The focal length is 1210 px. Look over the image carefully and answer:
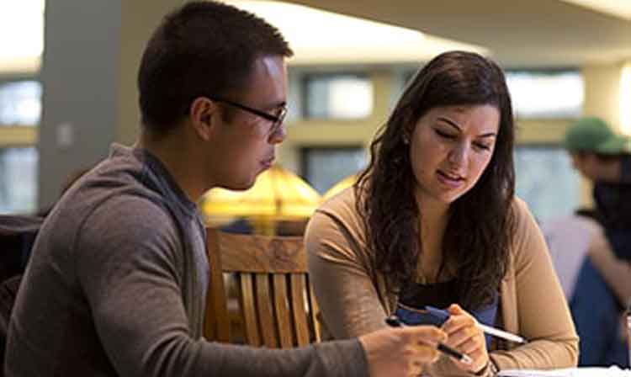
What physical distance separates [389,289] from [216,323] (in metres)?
0.35

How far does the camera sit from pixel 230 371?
1.29 meters

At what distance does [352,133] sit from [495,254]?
9799mm

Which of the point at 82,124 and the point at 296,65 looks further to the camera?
the point at 296,65

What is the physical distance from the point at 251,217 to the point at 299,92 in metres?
5.13

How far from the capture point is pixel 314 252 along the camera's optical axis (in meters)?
2.34

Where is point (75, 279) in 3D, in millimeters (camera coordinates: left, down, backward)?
(275, 105, -1388)

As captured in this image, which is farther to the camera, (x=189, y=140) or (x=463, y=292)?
(x=463, y=292)

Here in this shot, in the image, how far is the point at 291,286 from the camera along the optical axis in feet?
7.78

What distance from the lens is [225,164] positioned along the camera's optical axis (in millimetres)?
1482

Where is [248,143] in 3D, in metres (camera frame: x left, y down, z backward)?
(0.08, -0.06, -1.49)

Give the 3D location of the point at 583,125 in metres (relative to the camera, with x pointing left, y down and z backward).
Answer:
(-1.04, -0.24, -4.71)

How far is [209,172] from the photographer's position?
1.49 meters

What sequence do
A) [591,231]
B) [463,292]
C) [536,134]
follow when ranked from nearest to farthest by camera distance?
[463,292] < [591,231] < [536,134]

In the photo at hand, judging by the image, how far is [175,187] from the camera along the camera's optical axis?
1483mm

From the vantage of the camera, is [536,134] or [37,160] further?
[536,134]

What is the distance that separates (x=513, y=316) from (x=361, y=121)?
32.2 ft

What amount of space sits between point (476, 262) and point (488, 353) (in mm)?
213

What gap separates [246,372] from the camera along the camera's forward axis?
129cm

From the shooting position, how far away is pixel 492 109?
2.36m

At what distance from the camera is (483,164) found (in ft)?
7.75

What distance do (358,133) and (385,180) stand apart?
383 inches

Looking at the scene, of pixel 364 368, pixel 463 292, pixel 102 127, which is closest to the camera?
pixel 364 368
